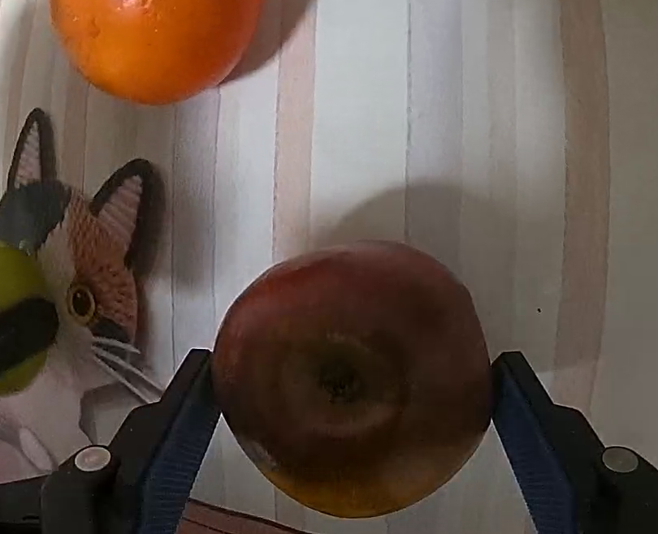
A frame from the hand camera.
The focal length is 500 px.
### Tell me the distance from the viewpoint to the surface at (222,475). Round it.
17 cm

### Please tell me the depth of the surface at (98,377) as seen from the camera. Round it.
18 cm

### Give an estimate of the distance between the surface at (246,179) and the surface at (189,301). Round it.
5 cm

